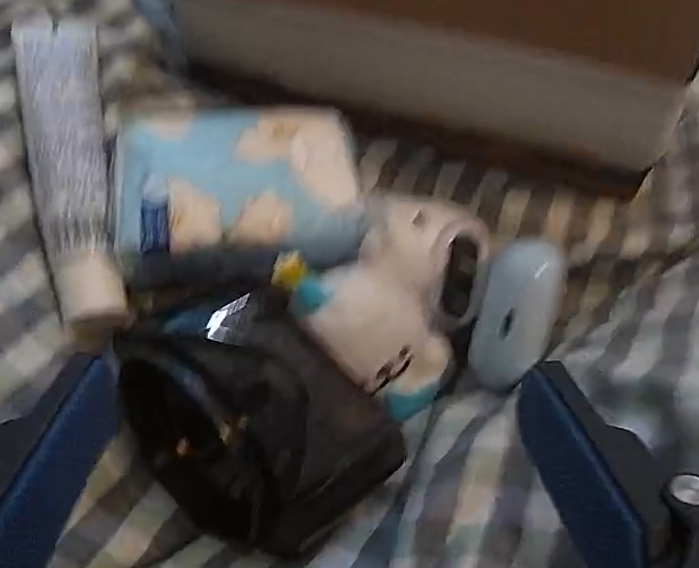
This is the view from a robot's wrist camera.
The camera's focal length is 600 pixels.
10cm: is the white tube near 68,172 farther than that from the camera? yes
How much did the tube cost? Can't tell from the photo.
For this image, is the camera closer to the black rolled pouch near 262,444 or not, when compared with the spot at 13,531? no
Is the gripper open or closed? The gripper is open.
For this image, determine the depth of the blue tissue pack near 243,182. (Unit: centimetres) ~17.1cm
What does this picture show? A blurry view of a gripper over a checkered cloth holding a pale tube, a blue patterned packet, a small white plush-like figure, a rounded white case and a shiny black item, with a box behind them.
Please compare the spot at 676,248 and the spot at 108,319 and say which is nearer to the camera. the spot at 108,319
